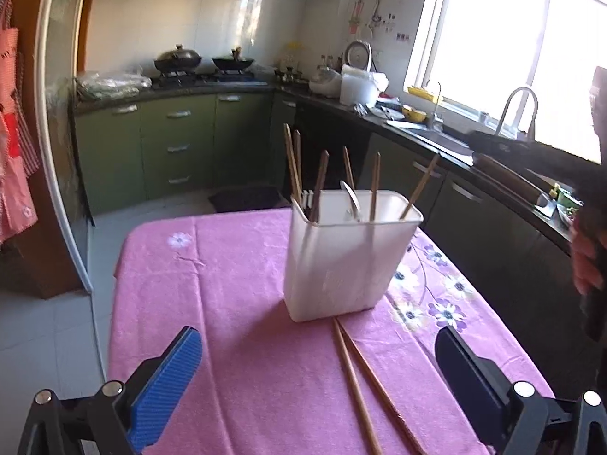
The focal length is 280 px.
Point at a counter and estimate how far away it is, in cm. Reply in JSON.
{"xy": [251, 86], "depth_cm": 154.2}
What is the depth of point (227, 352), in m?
0.308
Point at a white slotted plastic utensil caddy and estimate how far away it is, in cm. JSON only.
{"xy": [348, 257], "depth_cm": 30.5}
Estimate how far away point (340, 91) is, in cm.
139.5
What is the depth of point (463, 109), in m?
1.368
